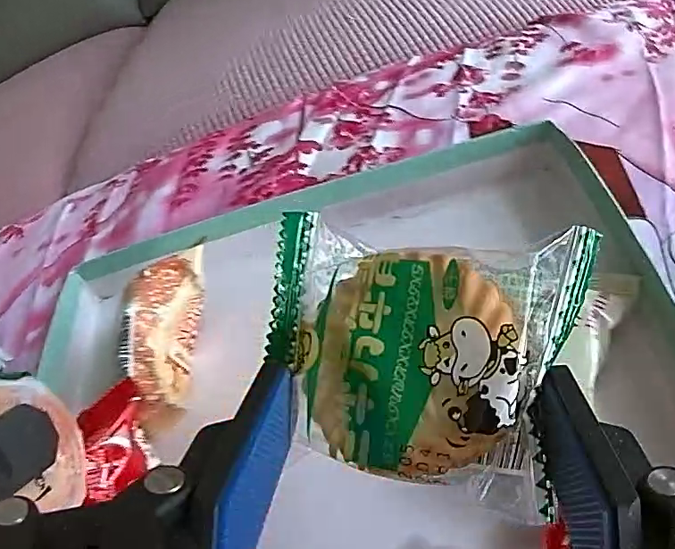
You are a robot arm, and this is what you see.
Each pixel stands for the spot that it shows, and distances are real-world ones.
1. What's the as-the-crow-flies distance from the spot at (553, 79) to the spot at (237, 269)? Reply in plain English.
About 233 mm, straight-line.
2. Give me the depth of the spot at (129, 341). Reply in plain English.
The spot at (129, 341) sits about 228 mm away.
3. Distance between the spot at (527, 162) and the spot at (172, 139) please
Reply in plain English.
approx 312 mm
